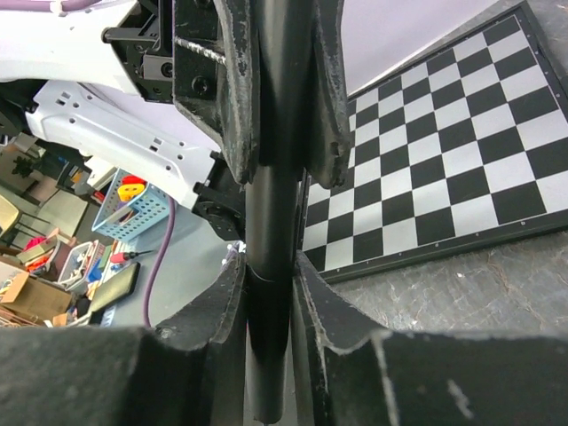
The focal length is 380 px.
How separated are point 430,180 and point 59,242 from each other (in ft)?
12.094

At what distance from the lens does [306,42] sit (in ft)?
0.300

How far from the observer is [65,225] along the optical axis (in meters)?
4.296

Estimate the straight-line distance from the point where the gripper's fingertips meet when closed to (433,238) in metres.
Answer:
0.256

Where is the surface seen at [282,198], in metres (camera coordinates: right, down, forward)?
(0.000, -0.004, 0.103)

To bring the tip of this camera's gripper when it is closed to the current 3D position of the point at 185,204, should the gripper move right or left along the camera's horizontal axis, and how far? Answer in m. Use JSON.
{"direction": "left", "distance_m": 0.107}

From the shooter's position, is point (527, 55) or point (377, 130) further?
point (377, 130)

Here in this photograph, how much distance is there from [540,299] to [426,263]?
0.099 metres

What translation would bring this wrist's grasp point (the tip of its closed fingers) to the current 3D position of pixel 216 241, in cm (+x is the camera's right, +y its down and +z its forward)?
(-10.9, 3.1, 49.5)

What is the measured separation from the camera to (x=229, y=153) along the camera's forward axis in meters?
0.100

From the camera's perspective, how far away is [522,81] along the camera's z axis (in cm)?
39.4

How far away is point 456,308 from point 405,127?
0.232 m

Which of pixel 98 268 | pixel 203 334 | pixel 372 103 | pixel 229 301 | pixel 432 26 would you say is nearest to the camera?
pixel 203 334

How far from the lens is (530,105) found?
14.67 inches

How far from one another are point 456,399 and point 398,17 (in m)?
0.681

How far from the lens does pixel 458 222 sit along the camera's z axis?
0.353 meters

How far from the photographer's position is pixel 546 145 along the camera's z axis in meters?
0.339

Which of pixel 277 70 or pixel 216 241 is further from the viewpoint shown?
pixel 216 241

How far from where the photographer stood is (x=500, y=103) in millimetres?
396

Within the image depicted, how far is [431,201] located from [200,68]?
303 millimetres

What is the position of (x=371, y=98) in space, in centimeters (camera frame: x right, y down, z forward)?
(12.5, -16.3, 55.1)

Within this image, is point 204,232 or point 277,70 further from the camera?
point 204,232

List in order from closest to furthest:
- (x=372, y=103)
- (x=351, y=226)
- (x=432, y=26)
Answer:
(x=351, y=226), (x=372, y=103), (x=432, y=26)

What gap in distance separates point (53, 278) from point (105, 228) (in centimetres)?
279.4

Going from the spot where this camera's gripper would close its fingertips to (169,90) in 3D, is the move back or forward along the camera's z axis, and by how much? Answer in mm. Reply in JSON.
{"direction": "forward", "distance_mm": 120}

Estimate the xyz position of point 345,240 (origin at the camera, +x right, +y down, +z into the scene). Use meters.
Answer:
(0.069, 0.030, 0.431)

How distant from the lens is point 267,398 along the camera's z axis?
128mm
